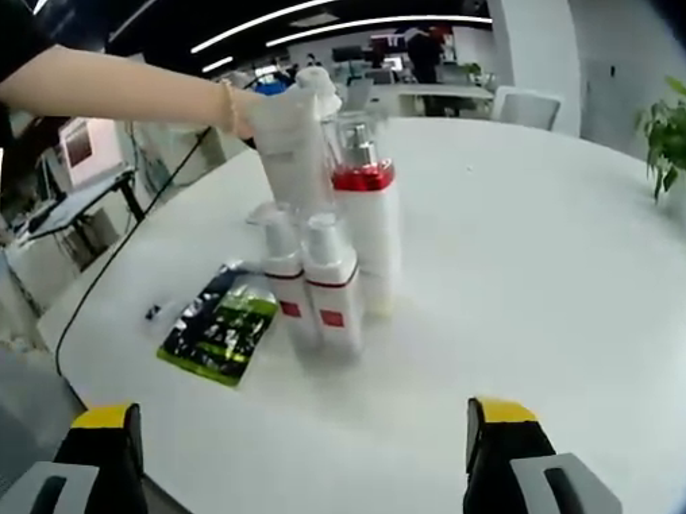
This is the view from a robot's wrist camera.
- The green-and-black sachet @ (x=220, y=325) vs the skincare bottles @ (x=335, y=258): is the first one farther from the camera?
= yes
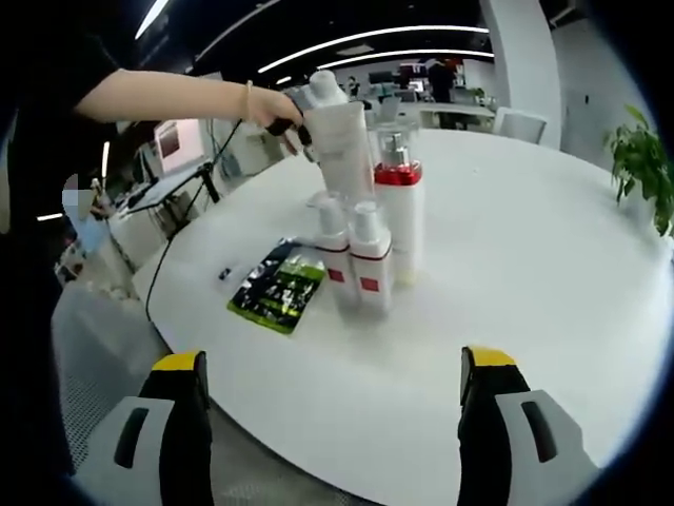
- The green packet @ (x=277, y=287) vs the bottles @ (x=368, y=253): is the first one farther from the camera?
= yes
